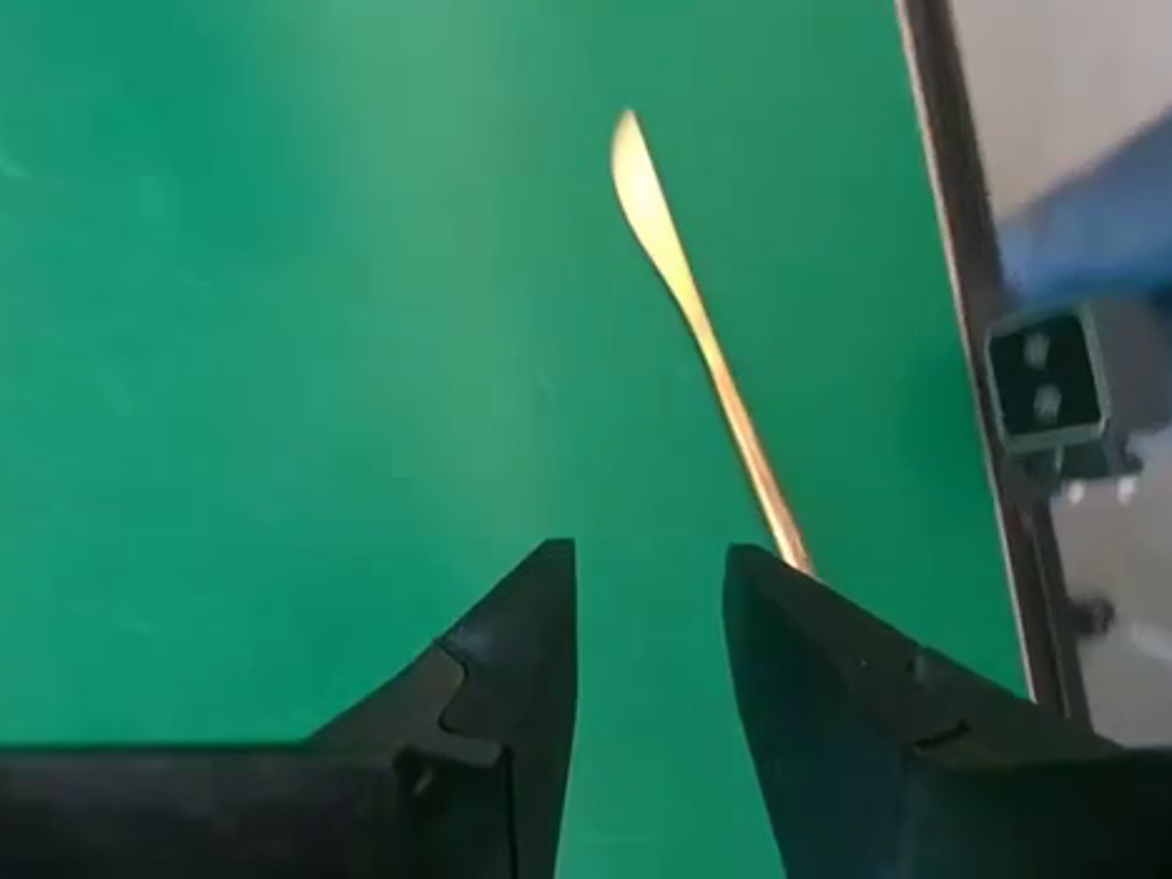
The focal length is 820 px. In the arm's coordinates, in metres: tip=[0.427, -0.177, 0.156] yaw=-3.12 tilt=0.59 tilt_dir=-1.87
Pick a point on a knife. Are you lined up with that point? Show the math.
Knife: at (703, 327)
Where the gripper would land: (516, 595)
Error right in the image ~ 0.061 m
Error up in the image ~ 0.089 m
Image right, in the arm's axes = (cos(yaw), sin(yaw)) = (cos(-3.12), sin(-3.12)) = (-1.000, -0.022)
Image up, in the arm's axes = (-sin(yaw), cos(yaw)) = (0.022, -1.000)
Move = error right * image right + error up * image up = 0.061 * (-1.000, -0.022) + 0.089 * (0.022, -1.000) = (-0.059, -0.090) m
Goal = tip + move = (0.427, -0.177) + (-0.059, -0.090) = (0.368, -0.267) m
Length of the move = sqrt((-0.059)**2 + (-0.090)**2) = 0.108 m
Lined up (within 0.02 m)? 0.108 >= 0.02, so no
